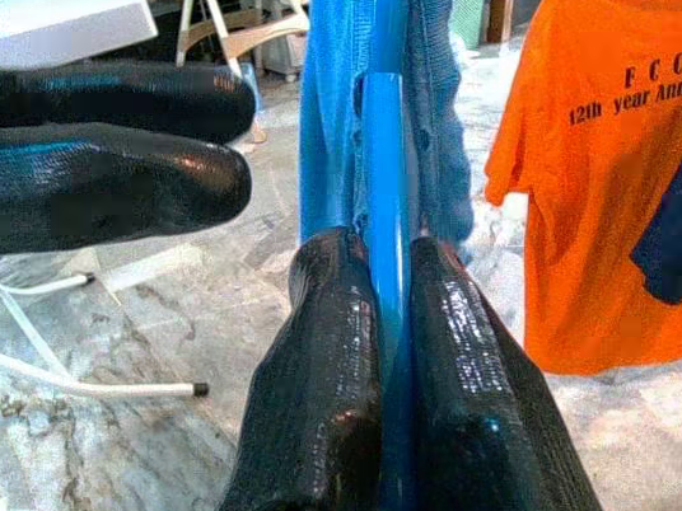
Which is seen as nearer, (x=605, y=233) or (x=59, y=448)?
(x=605, y=233)

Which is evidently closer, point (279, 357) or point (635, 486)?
point (279, 357)

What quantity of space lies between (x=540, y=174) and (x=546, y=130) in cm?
6.0

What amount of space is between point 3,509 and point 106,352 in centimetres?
33.4

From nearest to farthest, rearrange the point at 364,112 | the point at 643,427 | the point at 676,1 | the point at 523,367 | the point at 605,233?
the point at 523,367 → the point at 364,112 → the point at 676,1 → the point at 605,233 → the point at 643,427

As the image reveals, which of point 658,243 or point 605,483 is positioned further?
point 605,483

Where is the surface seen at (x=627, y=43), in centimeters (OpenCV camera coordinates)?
(33.8, -25.0, 60.2)

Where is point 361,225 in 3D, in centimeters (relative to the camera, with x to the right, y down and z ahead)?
(0.4, -0.5, 9.2)

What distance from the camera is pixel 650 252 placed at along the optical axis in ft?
2.07

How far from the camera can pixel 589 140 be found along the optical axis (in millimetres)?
668

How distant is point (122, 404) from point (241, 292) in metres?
0.35

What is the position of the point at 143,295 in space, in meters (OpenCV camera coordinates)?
(-0.483, 0.099, 1.247)

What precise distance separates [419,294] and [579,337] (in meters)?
0.84

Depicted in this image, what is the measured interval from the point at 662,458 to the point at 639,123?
1.802 ft

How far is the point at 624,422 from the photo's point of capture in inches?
34.80

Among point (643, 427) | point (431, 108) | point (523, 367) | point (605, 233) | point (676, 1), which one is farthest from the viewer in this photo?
point (643, 427)

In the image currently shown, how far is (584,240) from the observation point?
28.71 inches

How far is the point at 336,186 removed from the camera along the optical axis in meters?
0.15

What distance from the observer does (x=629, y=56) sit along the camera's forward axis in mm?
608

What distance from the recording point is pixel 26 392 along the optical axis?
1046 mm

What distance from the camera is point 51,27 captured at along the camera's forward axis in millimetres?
514

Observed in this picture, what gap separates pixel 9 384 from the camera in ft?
3.49

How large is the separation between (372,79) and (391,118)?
0.01 m
